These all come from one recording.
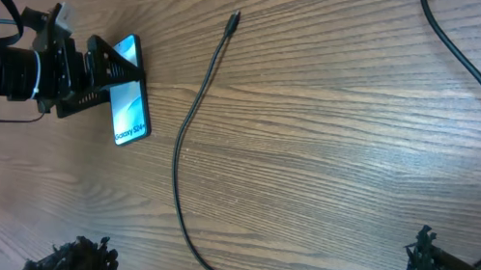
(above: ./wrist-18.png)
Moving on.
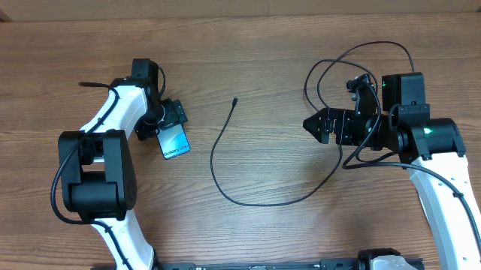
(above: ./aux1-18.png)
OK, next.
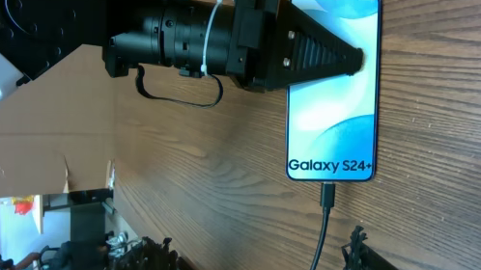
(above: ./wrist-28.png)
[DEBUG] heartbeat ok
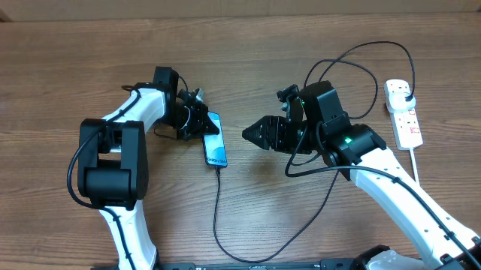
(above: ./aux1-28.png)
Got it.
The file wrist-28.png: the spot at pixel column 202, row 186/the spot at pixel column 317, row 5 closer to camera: the spot at pixel column 317, row 5
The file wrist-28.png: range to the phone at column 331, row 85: 26.0 centimetres
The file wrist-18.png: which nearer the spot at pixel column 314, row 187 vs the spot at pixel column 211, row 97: the spot at pixel column 314, row 187
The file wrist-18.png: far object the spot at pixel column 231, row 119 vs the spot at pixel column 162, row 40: the spot at pixel column 162, row 40
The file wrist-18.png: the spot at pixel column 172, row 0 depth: 44.6 centimetres
